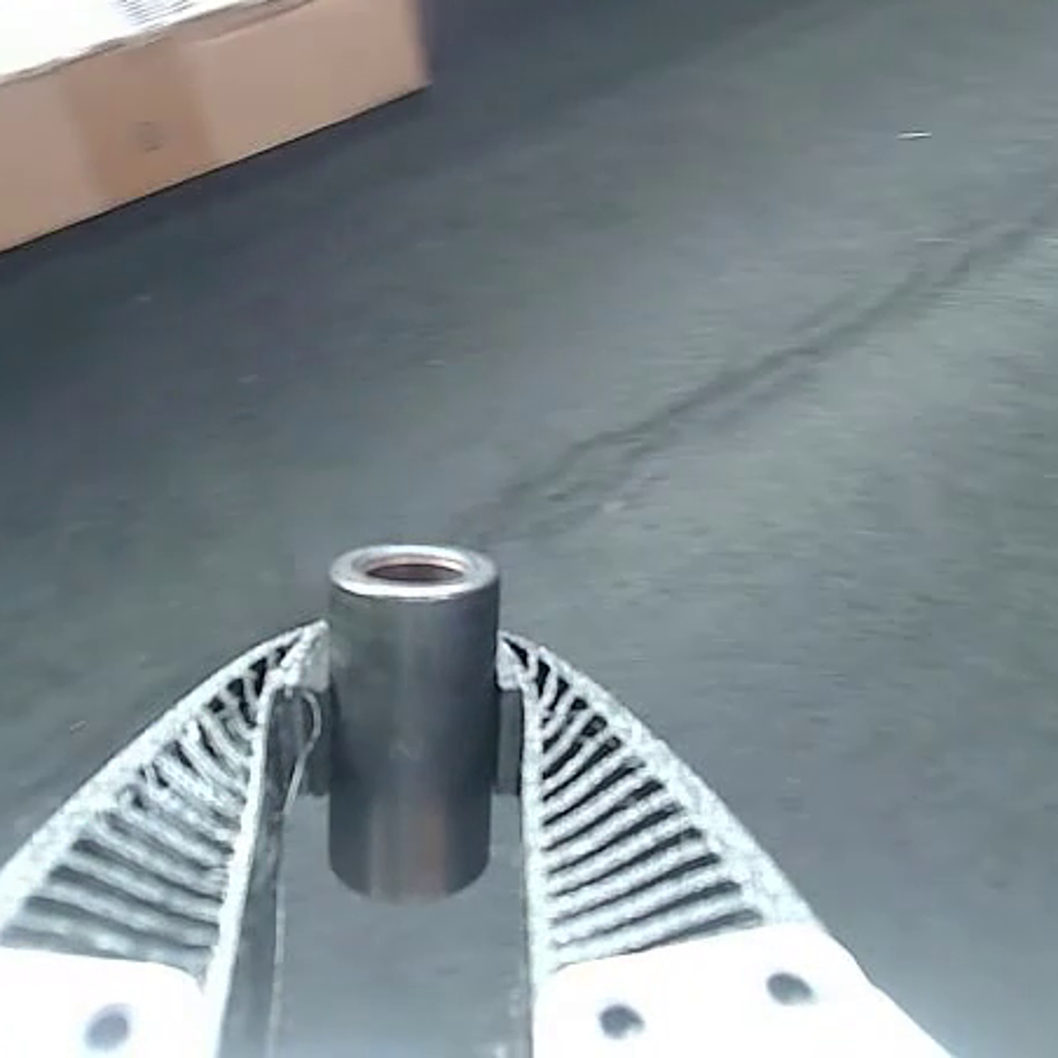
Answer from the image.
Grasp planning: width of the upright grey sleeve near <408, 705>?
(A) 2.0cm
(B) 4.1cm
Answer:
A
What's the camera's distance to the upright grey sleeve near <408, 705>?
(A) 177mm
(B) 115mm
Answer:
B
